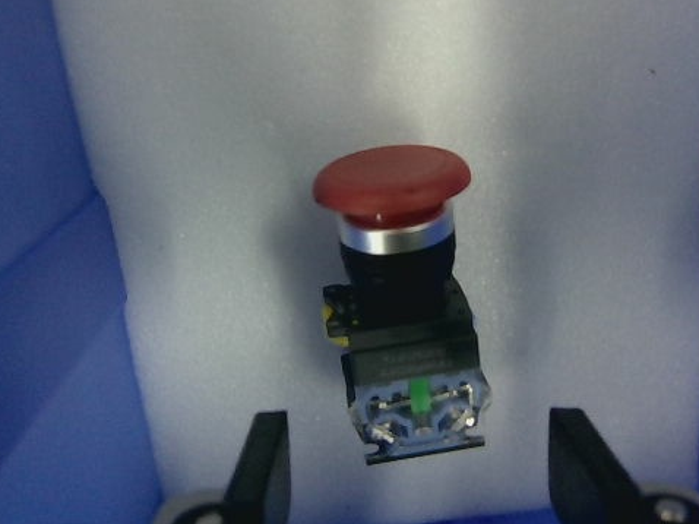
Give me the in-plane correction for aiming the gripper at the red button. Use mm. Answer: 7 millimeters to the left, 60 millimeters up.
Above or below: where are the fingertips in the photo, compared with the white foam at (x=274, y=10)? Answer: Below.
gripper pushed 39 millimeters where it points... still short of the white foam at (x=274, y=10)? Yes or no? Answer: No.
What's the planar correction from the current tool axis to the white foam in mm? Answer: 36 millimeters to the left, 103 millimeters up.
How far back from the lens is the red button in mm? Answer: 162 millimeters.
